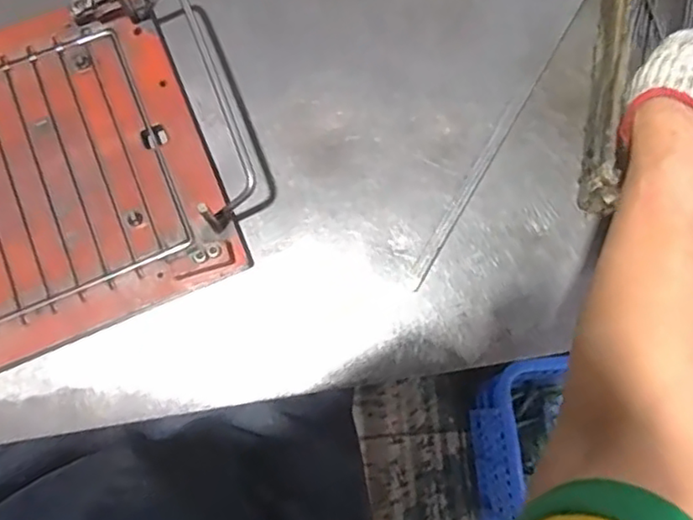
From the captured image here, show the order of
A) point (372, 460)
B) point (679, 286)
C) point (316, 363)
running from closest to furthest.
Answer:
point (679, 286), point (316, 363), point (372, 460)

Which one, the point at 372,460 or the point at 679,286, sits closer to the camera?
the point at 679,286

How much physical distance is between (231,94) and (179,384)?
0.22 metres

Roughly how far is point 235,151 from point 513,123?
21.3 cm

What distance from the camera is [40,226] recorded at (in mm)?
465

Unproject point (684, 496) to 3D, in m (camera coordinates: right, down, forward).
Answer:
(0.125, 0.087, 0.227)

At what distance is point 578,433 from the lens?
270mm

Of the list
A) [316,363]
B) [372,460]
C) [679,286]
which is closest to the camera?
[679,286]

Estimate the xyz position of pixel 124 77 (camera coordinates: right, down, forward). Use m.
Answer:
(-0.167, -0.138, 0.487)

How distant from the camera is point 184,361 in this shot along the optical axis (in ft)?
1.47

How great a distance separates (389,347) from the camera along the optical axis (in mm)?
450

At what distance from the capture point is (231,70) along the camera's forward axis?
0.50 metres

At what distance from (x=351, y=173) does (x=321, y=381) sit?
0.15 meters

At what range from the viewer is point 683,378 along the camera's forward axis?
252mm

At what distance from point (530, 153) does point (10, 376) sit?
405 mm

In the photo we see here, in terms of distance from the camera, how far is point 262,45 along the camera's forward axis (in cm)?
50.4

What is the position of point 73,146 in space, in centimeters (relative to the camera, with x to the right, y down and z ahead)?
(-20.0, -8.4, 47.8)

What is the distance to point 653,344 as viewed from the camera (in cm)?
26.1

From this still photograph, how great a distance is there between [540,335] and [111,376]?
11.81 inches

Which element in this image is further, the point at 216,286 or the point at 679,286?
the point at 216,286

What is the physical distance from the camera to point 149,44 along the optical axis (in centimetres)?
49.3

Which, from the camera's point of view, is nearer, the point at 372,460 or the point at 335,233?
the point at 335,233

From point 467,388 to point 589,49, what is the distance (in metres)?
0.72
